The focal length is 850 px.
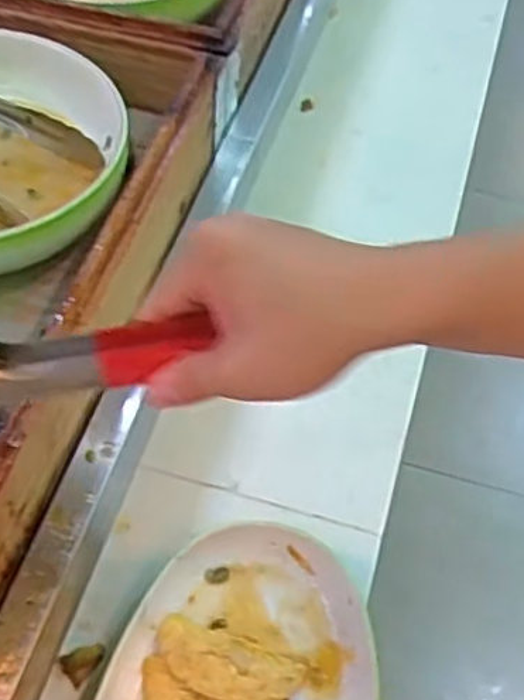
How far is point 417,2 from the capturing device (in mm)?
1257

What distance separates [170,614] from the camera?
2.014 feet

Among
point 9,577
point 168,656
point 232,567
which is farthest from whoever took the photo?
point 232,567

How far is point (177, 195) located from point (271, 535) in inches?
10.79

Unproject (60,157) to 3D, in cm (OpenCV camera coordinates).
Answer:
(-16.0, -15.0, 68.4)

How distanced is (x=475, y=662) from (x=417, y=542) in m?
0.225

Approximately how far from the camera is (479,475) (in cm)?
156.0

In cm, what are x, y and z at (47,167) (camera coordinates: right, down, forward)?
(-17.1, -14.3, 68.5)

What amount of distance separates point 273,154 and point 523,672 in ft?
3.228

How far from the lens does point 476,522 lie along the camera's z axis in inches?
60.38

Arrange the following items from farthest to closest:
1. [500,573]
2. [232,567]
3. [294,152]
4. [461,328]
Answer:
[500,573] → [294,152] → [232,567] → [461,328]

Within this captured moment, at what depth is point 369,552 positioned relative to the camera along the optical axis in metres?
0.665

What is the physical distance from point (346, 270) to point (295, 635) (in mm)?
359

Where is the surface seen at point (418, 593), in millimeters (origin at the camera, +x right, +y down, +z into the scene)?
(272, 422, 1462)

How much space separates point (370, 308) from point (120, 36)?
1.533 feet

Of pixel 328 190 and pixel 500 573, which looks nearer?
pixel 328 190

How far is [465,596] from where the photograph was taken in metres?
1.470

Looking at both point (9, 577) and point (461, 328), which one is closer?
point (461, 328)

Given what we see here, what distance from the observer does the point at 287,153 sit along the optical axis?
2.980 ft

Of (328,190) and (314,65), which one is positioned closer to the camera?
(328,190)

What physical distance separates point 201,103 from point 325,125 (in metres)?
0.319

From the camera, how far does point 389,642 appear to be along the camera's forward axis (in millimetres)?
1376

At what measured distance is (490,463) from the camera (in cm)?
156.7
